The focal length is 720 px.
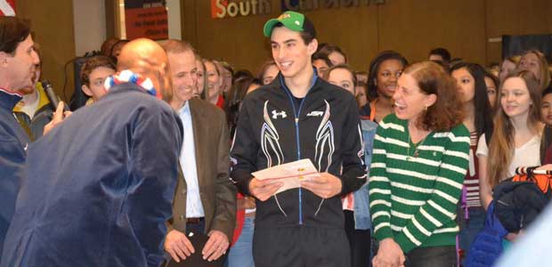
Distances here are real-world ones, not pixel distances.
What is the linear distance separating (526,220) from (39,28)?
6899 millimetres

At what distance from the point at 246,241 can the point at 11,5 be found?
2.99 metres

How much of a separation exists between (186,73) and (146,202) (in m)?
1.66

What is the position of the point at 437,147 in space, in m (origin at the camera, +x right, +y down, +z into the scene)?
(0.94, 0.08, 4.15)

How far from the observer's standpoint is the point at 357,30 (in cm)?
1190

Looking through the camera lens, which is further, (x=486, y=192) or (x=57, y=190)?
(x=486, y=192)

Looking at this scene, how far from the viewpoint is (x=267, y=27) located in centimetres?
394

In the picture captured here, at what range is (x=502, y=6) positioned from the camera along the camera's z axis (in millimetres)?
10953

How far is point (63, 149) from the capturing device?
8.20 ft

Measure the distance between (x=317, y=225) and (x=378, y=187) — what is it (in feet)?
2.45

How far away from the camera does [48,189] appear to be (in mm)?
2457

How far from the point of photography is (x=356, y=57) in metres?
11.9

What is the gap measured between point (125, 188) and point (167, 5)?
19.4ft

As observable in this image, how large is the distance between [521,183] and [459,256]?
123 cm

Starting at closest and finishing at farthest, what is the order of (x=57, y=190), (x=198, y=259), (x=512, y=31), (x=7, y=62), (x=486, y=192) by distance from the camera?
(x=57, y=190)
(x=7, y=62)
(x=198, y=259)
(x=486, y=192)
(x=512, y=31)

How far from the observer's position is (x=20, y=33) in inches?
127

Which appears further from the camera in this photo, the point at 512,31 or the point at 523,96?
the point at 512,31

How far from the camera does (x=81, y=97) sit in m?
5.63

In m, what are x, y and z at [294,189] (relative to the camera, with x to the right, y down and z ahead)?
(0.09, 0.28, 3.67)

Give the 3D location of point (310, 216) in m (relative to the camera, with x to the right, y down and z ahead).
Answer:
(0.17, 0.42, 3.63)

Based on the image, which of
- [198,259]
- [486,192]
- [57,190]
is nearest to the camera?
[57,190]

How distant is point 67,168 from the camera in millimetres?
2443

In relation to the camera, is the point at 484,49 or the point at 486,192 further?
the point at 484,49
